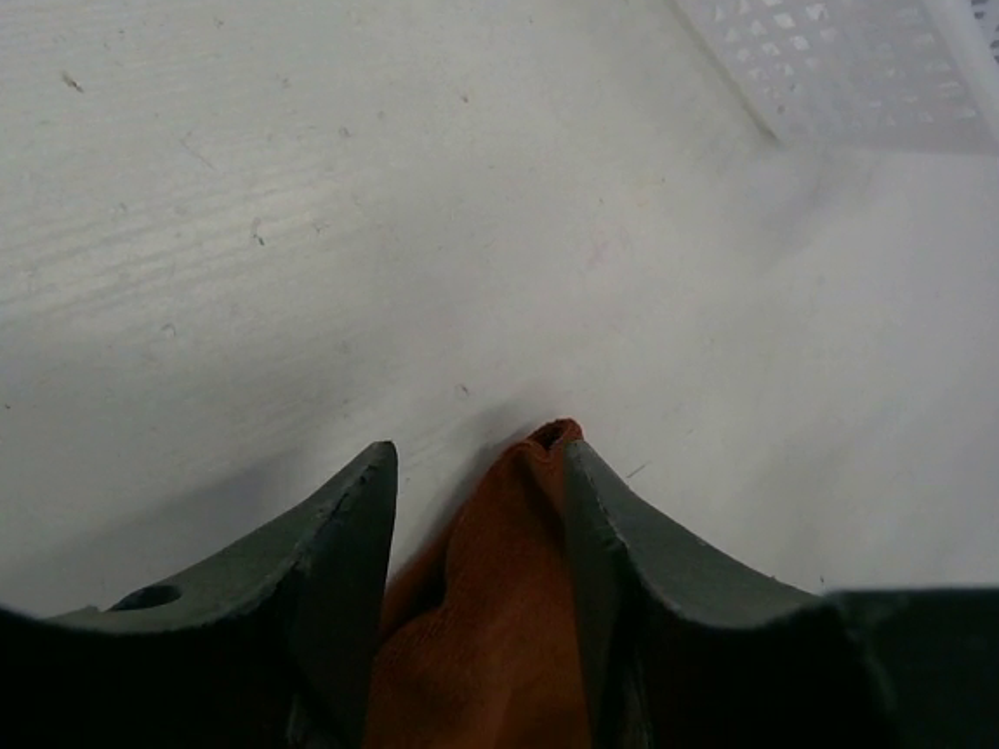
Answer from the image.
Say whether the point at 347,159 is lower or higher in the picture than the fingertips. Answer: higher
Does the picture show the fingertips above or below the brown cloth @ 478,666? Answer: above
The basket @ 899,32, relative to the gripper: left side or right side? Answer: right
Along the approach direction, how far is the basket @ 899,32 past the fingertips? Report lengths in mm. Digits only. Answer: 131
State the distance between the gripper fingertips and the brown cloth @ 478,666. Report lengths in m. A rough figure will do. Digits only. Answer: 0.10
